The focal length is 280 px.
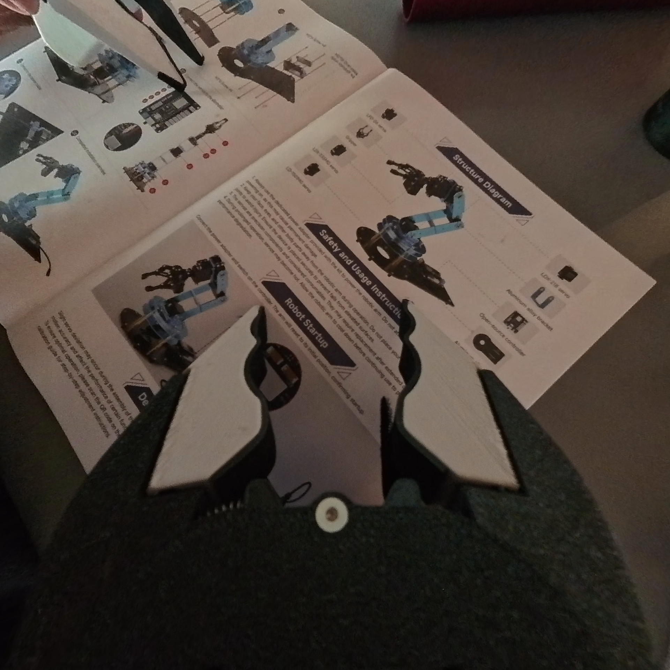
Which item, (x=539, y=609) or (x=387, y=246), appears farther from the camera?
(x=387, y=246)

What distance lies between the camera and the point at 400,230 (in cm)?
16.4

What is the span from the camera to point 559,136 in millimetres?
176

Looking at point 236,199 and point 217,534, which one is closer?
point 217,534

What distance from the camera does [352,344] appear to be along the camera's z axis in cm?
14.9

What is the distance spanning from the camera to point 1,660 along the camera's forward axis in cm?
11.4

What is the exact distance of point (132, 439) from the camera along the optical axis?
0.228 ft

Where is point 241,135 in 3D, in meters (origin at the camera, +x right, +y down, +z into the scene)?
(-0.061, -0.131, 0.184)

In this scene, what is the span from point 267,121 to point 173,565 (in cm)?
22.8

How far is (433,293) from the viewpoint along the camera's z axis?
154 mm

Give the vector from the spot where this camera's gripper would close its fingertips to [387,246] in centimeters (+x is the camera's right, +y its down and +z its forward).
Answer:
(3.1, -3.6, 1.0)

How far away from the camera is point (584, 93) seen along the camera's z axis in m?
0.184

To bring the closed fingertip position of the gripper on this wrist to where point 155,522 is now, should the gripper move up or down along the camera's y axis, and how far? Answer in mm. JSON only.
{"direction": "down", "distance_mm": 51}

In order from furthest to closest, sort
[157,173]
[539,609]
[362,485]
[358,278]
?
[157,173] > [358,278] > [362,485] > [539,609]

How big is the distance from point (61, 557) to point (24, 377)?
0.154m

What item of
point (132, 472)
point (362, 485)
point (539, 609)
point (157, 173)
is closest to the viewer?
point (539, 609)

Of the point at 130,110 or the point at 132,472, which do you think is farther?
the point at 130,110

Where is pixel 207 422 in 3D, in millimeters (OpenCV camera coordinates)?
(-33, 23, 74)

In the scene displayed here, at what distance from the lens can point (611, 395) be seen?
0.138m

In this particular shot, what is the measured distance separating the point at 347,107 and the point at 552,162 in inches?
5.26

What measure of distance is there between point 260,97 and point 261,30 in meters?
0.065

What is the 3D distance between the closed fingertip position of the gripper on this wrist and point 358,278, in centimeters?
2.2

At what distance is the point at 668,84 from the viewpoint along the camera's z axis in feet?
0.602

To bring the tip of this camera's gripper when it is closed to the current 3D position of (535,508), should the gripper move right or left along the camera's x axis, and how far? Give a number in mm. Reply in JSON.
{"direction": "right", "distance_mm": 41}

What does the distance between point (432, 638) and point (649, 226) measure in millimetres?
229

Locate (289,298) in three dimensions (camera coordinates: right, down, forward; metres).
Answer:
(-0.025, -0.020, 0.156)

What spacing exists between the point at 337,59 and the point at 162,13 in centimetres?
11.4
